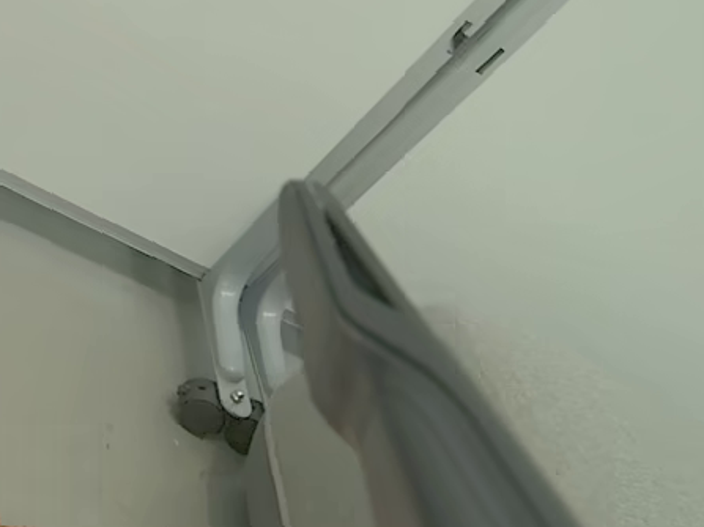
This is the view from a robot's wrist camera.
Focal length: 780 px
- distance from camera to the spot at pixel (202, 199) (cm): 90.9
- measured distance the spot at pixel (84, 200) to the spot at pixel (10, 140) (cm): 11.8
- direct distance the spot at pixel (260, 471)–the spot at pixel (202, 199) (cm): 31.2
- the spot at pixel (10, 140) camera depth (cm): 77.8
